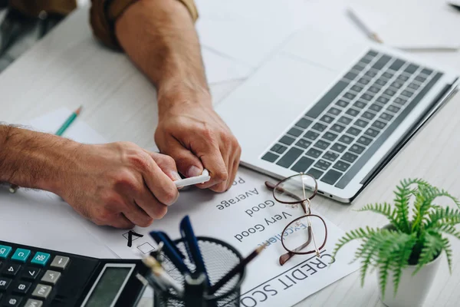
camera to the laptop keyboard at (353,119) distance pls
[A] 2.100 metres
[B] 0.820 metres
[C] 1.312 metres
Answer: C
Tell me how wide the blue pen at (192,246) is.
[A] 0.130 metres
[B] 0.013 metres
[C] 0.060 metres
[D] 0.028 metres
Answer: B
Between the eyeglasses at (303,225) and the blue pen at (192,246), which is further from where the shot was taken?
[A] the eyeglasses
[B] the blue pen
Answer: A
